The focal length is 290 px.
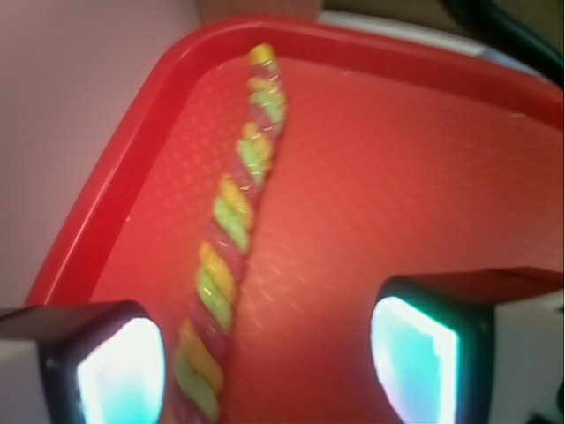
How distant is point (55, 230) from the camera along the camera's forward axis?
0.413 feet

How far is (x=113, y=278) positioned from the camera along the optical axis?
13.1 centimetres

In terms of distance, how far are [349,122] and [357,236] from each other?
64 mm

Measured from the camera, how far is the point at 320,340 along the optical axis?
0.120 metres

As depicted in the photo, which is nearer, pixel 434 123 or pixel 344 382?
pixel 344 382

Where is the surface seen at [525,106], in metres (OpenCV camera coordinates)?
(0.148, -0.063, 0.152)

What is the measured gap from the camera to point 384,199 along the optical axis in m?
0.141

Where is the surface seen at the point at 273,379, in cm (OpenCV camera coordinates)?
(0.2, 6.6, 11.5)

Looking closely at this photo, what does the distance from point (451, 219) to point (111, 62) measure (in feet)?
0.591

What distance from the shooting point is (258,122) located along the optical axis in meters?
0.142

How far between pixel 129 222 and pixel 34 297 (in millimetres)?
51

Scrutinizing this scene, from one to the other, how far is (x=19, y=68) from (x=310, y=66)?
0.143 metres

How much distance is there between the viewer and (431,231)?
134 mm

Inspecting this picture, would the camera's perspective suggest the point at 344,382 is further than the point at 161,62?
No

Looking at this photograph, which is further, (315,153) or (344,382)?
(315,153)

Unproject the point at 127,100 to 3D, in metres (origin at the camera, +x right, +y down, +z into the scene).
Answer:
(-0.073, -0.060, 0.148)

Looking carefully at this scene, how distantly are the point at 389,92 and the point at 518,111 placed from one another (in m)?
0.077

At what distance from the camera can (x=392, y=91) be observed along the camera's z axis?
16.3 cm

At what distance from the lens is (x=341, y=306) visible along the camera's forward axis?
0.124 meters

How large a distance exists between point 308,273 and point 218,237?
4.3cm

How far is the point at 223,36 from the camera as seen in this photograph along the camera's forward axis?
0.167 metres
